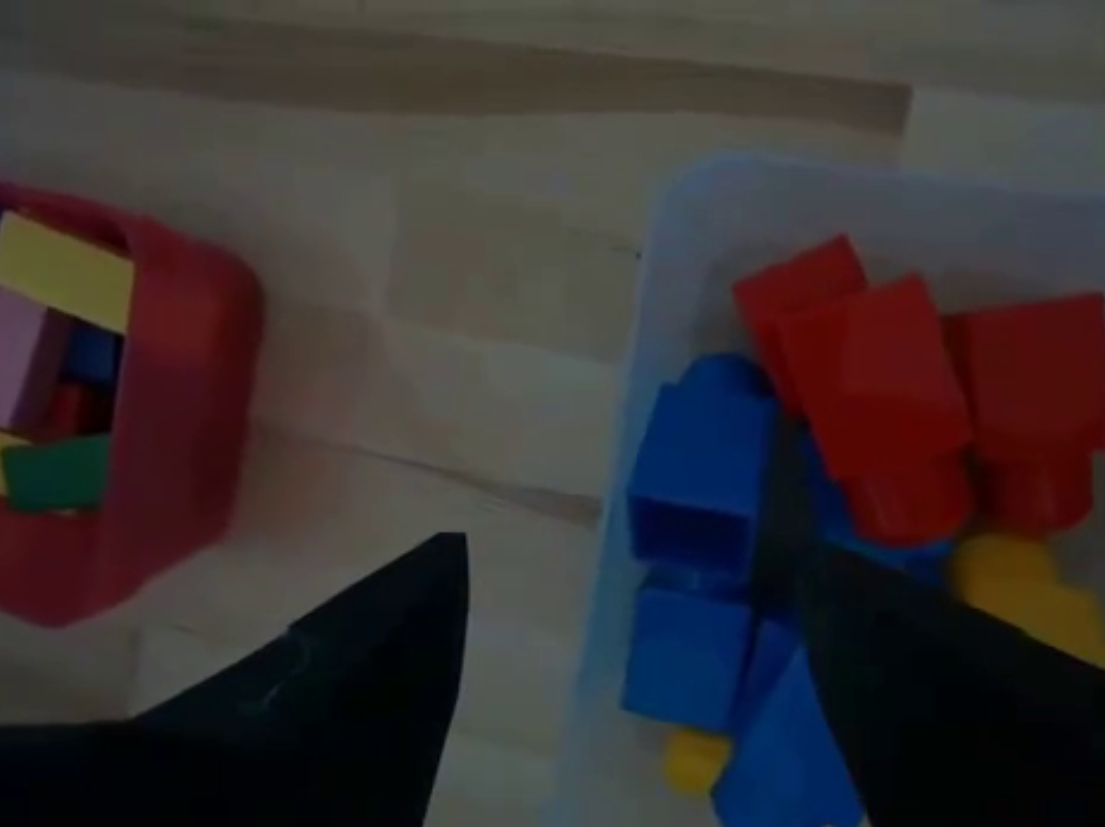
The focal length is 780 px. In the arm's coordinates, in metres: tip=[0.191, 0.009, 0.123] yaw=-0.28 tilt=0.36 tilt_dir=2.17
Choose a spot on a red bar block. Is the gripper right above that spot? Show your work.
Red bar block: pixel (823, 274)
Spot straight below the gripper: (707, 465)
Gap right in the picture ≈ 0.026 m
Gap up in the picture ≈ 0.047 m
Picture right, in the arm's axes = (cos(yaw), sin(yaw)) = (cos(-0.28), sin(-0.28)) = (0.961, -0.276)
Picture up, in the arm's axes = (-sin(yaw), cos(yaw)) = (0.276, 0.961)
Move = gap right × picture right + gap up × picture up = 0.026 × (0.961, -0.276) + 0.047 × (0.276, 0.961) = (0.038, 0.038) m
New position = tip + move = (0.191, 0.009) + (0.038, 0.038) = (0.229, 0.047) m
Distance to move = √(0.038² + 0.038²) = 0.054 m
Lined up (within 0.02 m)? 0.054 ≥ 0.02, so no
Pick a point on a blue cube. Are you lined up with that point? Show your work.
Blue cube: pixel (690, 640)
Spot straight below the gripper: (707, 465)
Gap right in the picture ≈ -0.005 m
Gap up in the picture ≈ -0.051 m
Picture right, in the arm's axes = (cos(yaw), sin(yaw)) = (cos(-0.28), sin(-0.28)) = (0.961, -0.276)
Picture up, in the arm's axes = (-sin(yaw), cos(yaw)) = (0.276, 0.961)
Move = gap right × picture right + gap up × picture up = -0.005 × (0.961, -0.276) + (-0.051) × (0.276, 0.961) = (-0.019, -0.048) m
New position = tip + move = (0.191, 0.009) + (-0.019, -0.048) = (0.172, -0.039) m
Distance to move = √((-0.019)² + (-0.048)²) = 0.052 m
Lined up (within 0.02 m)? 0.052 ≥ 0.02, so no
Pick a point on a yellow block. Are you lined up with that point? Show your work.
Yellow block: pixel (55, 269)
Spot straight below the gripper: (707, 465)
Gap right in the picture ≈ -0.209 m
Gap up in the picture ≈ 0.052 m
Picture right, in the arm's axes = (cos(yaw), sin(yaw)) = (cos(-0.28), sin(-0.28)) = (0.961, -0.276)
Picture up, in the arm's axes = (-sin(yaw), cos(yaw)) = (0.276, 0.961)
Move = gap right × picture right + gap up × picture up = -0.209 × (0.961, -0.276) + 0.052 × (0.276, 0.961) = (-0.186, 0.108) m
New position = tip + move = (0.191, 0.009) + (-0.186, 0.108) = (0.005, 0.117) m
Distance to move = √((-0.186)² + 0.108²) = 0.215 m
Lined up (within 0.02 m)? 0.215 ≥ 0.02, so no
